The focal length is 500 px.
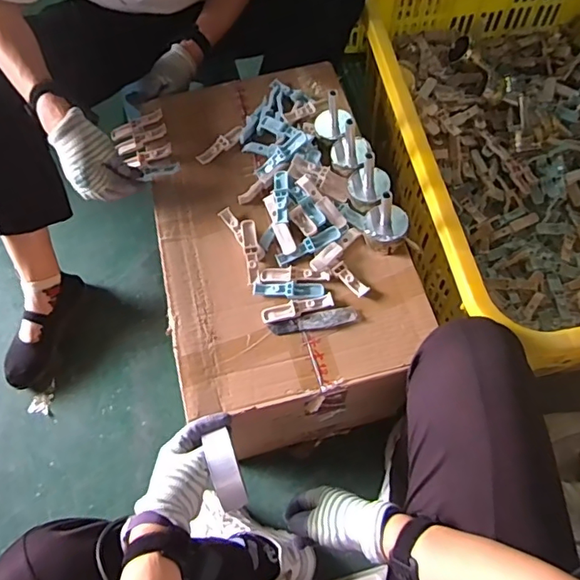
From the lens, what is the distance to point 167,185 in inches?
30.79

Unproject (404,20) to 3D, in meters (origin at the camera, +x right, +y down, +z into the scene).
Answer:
(0.231, -0.544, 1.018)

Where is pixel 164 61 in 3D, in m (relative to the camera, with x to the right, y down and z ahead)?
(-0.216, -0.392, 0.867)

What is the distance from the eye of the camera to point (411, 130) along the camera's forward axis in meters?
0.753

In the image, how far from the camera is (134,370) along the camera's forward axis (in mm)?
999

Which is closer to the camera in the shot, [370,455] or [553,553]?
[553,553]

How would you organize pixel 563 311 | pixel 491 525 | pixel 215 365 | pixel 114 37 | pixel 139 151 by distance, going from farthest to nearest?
1. pixel 114 37
2. pixel 563 311
3. pixel 139 151
4. pixel 215 365
5. pixel 491 525

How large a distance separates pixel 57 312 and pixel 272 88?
0.598m

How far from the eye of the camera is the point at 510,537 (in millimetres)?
508

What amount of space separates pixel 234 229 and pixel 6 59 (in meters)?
0.404

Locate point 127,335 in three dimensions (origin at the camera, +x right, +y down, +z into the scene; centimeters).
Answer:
(-33.0, 9.2, 102.4)

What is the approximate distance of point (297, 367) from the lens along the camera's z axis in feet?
2.187

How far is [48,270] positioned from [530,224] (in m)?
0.932

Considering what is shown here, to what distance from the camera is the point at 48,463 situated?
929 millimetres

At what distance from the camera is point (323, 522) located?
22.98 inches

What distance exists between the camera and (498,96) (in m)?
0.964

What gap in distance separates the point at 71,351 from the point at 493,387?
790 millimetres

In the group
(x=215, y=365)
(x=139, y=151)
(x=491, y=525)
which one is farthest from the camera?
(x=139, y=151)

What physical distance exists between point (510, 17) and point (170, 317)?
3.234 ft

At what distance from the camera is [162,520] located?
520 mm

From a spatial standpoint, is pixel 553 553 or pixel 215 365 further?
pixel 215 365

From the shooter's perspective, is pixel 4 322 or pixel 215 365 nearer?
pixel 215 365

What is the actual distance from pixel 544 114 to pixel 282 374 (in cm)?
74.1
